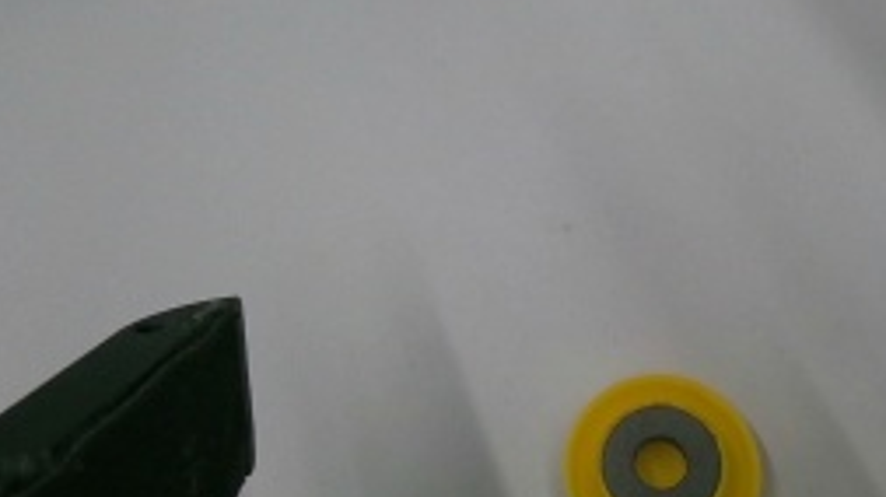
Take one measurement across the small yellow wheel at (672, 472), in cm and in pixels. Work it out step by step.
Actual span: about 3.0 cm
Opposite edges: (565, 472), (761, 472)
Apparent span = 761 - 565 = 196 px
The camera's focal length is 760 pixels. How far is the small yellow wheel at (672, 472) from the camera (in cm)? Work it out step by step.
Depth = focal length * actual span / apparent span = 760 * 3.0 / 196 = 11.6 cm
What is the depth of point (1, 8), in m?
0.192
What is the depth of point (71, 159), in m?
0.166
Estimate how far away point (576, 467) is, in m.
0.120
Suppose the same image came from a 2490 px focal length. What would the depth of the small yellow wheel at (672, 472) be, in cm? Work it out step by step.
Depth = focal length * actual span / apparent span = 2490 * 3.0 / 196 = 38.1 cm
